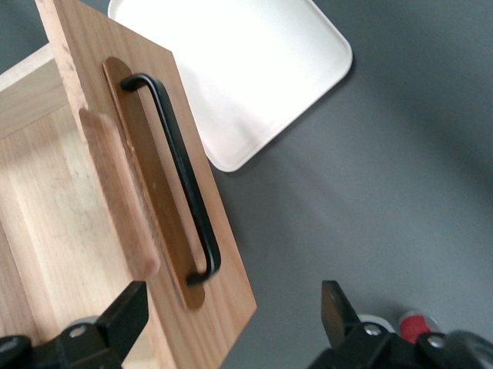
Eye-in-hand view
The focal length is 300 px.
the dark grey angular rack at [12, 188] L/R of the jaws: Dark grey angular rack not visible.
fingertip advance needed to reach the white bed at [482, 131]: No white bed visible.
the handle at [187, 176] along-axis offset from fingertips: 65 mm.
